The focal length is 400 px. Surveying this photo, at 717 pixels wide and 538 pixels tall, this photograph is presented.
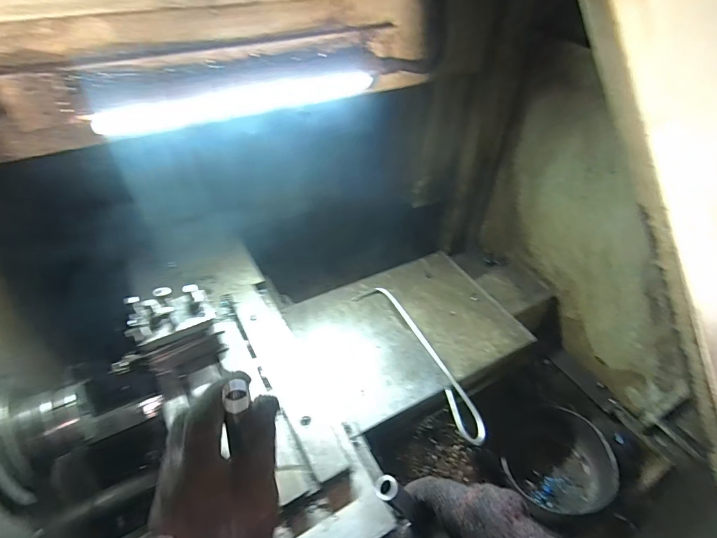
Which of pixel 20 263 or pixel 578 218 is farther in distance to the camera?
pixel 578 218

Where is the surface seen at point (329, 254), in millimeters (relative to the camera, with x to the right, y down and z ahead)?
(-83, -42, 1165)

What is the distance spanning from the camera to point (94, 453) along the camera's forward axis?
67.1cm

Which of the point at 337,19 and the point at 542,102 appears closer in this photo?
the point at 337,19

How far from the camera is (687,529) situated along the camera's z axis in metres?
0.639

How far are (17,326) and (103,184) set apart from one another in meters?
0.253

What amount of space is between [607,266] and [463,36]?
52.2 centimetres

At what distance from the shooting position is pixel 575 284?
88.4 centimetres

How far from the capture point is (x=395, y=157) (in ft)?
3.069

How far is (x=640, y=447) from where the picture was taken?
0.842 meters

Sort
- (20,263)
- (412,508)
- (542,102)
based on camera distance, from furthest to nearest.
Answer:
(542,102) → (20,263) → (412,508)

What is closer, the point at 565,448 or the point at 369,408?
the point at 369,408

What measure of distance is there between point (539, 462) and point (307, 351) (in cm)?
58.6

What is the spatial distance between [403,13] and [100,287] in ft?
2.177

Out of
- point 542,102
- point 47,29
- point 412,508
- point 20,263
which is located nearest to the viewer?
point 412,508

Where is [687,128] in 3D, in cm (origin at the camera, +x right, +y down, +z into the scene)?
(53.7, -22.9, 65.5)

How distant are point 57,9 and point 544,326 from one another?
103.6 cm

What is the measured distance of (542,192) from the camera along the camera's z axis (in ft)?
2.910

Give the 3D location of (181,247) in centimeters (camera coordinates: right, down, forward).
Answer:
(-34.5, -4.2, 78.0)

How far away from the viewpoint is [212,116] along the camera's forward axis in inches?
22.33

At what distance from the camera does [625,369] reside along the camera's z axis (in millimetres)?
840

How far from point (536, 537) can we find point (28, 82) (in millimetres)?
698

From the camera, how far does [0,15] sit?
0.374m
